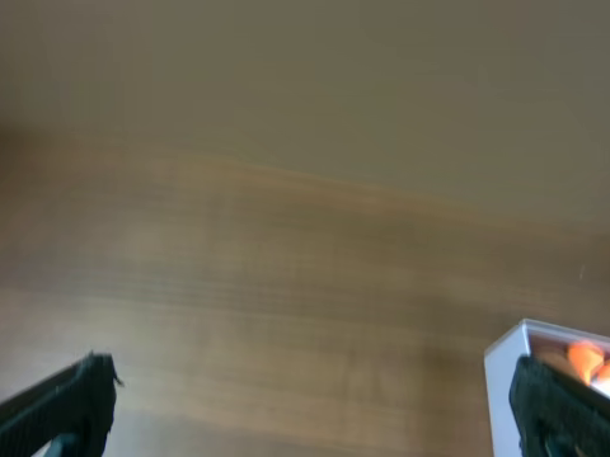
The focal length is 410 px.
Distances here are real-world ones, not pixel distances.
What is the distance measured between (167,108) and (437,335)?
488 millimetres

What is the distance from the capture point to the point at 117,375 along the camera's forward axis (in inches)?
17.11

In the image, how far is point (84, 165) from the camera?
0.629 meters

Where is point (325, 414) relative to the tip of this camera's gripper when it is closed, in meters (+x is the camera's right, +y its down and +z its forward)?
(0.021, 0.162, 0.338)

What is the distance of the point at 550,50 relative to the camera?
1.567 ft

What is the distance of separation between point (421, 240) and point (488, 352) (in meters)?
0.182

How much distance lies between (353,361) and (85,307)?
1.035 ft

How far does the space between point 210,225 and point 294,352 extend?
8.62 inches

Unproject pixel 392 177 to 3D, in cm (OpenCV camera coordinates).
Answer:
(13.8, -8.1, 64.8)

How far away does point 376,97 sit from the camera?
0.551 metres

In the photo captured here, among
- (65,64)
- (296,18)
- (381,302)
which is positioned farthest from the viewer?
(65,64)

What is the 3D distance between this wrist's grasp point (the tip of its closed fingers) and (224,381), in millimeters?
382

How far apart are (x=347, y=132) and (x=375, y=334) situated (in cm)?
28.6

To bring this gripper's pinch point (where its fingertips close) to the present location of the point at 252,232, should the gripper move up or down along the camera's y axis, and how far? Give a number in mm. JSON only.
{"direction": "up", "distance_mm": 28}

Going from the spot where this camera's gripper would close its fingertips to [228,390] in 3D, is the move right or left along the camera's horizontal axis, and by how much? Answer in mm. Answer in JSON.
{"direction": "left", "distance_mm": 83}

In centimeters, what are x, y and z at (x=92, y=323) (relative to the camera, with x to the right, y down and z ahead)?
(-24.0, 10.7, 46.9)

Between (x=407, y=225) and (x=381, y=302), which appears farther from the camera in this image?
(x=407, y=225)

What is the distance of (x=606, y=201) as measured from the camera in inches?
24.84

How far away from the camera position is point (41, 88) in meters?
0.603

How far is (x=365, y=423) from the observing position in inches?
16.95

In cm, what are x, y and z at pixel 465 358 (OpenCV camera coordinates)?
(19.6, 15.8, 49.4)

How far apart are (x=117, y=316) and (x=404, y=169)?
1.457 ft

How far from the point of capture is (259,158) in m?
0.652

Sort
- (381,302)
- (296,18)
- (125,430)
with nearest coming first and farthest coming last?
(125,430) < (296,18) < (381,302)

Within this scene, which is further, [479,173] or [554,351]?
[479,173]

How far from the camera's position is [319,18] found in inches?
19.14
